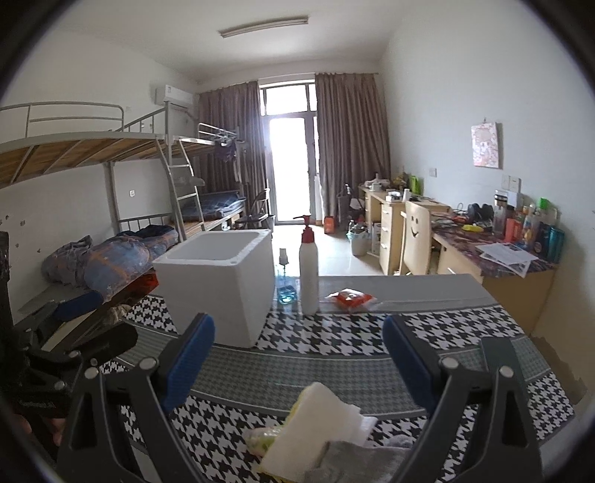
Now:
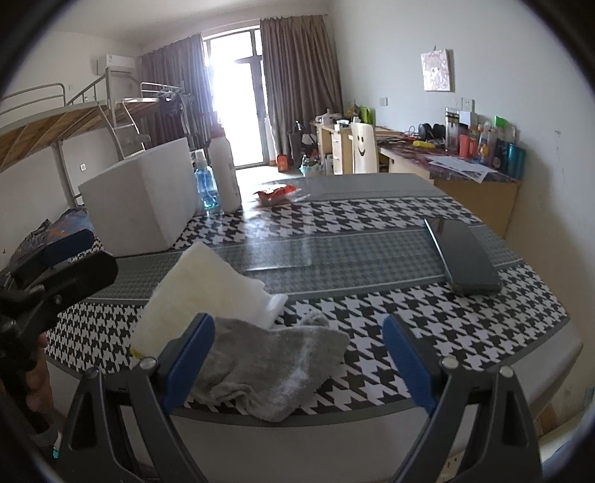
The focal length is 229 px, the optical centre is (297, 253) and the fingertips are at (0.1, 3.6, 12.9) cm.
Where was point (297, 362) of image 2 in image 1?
[387, 470]
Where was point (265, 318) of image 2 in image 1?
[360, 436]
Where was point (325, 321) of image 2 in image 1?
[409, 443]
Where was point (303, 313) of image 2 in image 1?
[388, 431]
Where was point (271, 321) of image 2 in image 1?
[365, 439]
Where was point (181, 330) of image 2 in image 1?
[307, 457]
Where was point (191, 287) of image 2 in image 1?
[312, 422]
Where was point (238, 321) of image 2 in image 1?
[345, 442]
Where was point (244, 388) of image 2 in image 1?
out of view
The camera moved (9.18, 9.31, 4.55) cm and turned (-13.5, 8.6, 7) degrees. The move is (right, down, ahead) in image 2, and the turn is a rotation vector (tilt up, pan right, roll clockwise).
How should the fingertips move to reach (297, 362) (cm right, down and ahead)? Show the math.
In image 1: (387, 470)
Lens distortion: too large to triangulate
Estimated depth ≈ 15.6 cm
Right of the camera ≈ 0.0 cm
Down from the camera ≈ 8.1 cm
From the fingertips = (right, down, depth) - fingertips = (0.0, 8.1, 15.6) - (0.1, 3.6, 12.9) = (-0.1, 4.5, 2.7) cm
Between the fingers? no
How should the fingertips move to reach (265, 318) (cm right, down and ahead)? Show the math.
In image 1: (360, 436)
Lens distortion: too large to triangulate
Estimated depth ≈ 19.8 cm
Right of the camera ≈ -2.9 cm
Down from the camera ≈ 5.8 cm
From the fingertips = (right, down, depth) - fingertips = (-2.9, 5.8, 19.8) - (0.1, 3.6, 12.9) = (-3.0, 2.2, 6.9) cm
Between the fingers? no
